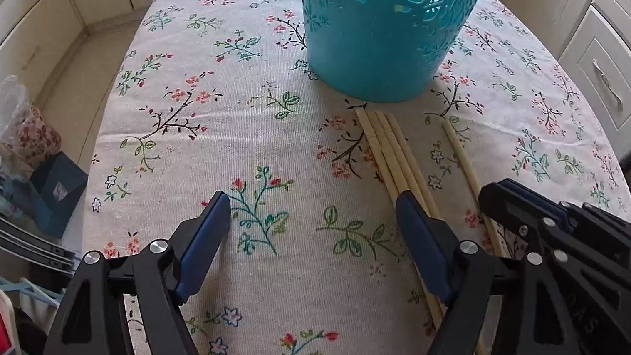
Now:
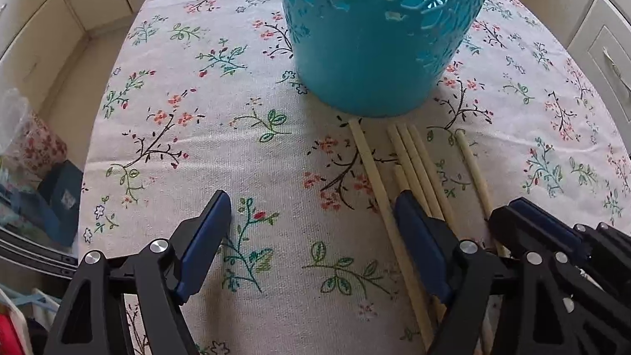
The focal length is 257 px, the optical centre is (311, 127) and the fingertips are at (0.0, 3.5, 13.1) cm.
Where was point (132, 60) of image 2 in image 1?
[148, 44]
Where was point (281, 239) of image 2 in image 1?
[296, 204]
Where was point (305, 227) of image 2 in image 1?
[318, 193]
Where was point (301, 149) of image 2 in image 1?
[313, 125]
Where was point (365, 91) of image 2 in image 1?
[372, 77]
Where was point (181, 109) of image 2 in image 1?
[199, 89]
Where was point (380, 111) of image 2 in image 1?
[383, 98]
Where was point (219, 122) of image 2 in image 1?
[237, 100]
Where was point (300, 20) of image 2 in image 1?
[320, 10]
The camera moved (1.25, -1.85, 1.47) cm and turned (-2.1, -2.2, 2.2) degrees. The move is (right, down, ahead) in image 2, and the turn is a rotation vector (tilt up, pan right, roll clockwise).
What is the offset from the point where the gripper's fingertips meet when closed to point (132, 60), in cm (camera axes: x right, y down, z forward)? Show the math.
Match in image 1: (148, 44)
Lens distortion: too large to triangulate
Depth ≈ 18.1 cm
Right of the camera ≈ -15.9 cm
Down from the camera ≈ -5.9 cm
From the fingertips = (right, down, depth) - fingertips = (-15.9, -5.9, 18.1) - (0.0, 3.5, 13.1) = (-15.9, -9.4, 5.0) cm
Would closing now pinch that exact spot? no
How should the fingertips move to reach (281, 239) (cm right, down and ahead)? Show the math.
Match in image 1: (296, 204)
Lens distortion: too large to triangulate
Depth ≈ 11.1 cm
Right of the camera ≈ -1.4 cm
Down from the camera ≈ 5.2 cm
From the fingertips = (right, down, depth) - fingertips = (-1.4, 5.2, 11.1) - (0.0, 3.5, 13.1) = (-1.4, 1.7, -2.0) cm
Would closing now pinch that exact spot? maybe
